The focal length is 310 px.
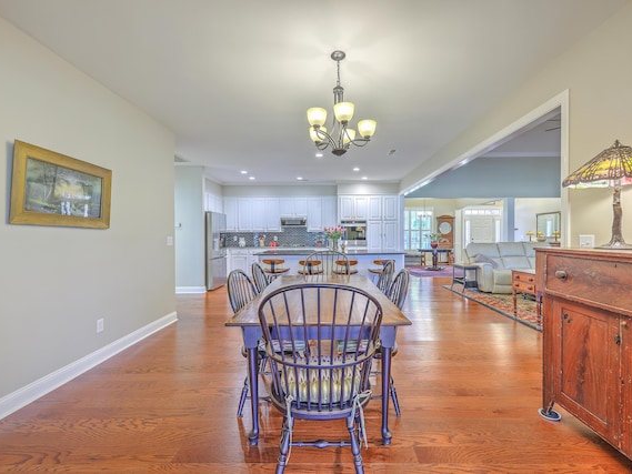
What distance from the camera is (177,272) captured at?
613cm

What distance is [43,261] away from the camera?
2355 mm

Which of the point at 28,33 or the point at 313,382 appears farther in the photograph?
the point at 28,33

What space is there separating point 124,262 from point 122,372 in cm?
113

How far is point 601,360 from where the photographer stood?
4.75ft

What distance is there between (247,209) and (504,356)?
660 cm

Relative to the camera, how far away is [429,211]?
1246cm

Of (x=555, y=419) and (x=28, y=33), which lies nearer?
(x=555, y=419)

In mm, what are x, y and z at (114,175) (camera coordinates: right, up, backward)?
(-1992, 608, -3133)

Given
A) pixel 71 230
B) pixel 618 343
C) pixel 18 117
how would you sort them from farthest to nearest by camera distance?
pixel 71 230, pixel 18 117, pixel 618 343

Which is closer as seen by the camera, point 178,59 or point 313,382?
point 313,382

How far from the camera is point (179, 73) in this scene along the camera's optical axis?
2.68m

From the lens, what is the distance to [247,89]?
294 cm

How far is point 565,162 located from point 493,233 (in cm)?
1095

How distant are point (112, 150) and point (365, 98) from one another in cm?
256

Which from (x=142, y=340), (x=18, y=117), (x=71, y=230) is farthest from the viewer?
(x=142, y=340)

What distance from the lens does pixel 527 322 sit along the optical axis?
3845 mm

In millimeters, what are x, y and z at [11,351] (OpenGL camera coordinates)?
(-2000, -752, -2097)

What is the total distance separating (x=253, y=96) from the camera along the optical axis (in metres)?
3.08

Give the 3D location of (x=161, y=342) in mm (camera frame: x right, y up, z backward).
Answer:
(-1666, -1140, -3400)

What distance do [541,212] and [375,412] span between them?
10244 millimetres

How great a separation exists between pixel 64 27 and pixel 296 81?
1.63 m

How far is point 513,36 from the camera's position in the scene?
6.88 feet
